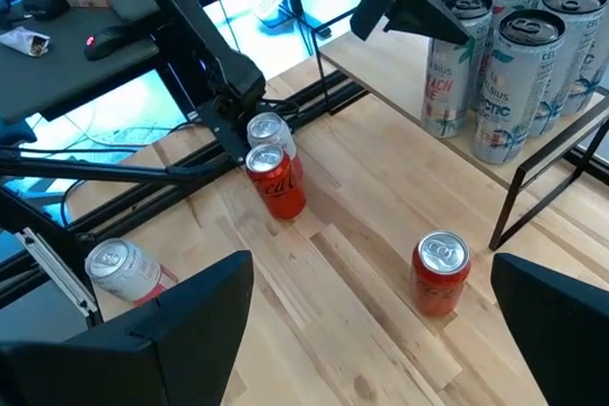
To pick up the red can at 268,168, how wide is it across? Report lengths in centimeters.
6.0 centimetres
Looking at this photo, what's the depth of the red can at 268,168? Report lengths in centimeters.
50.7 centimetres
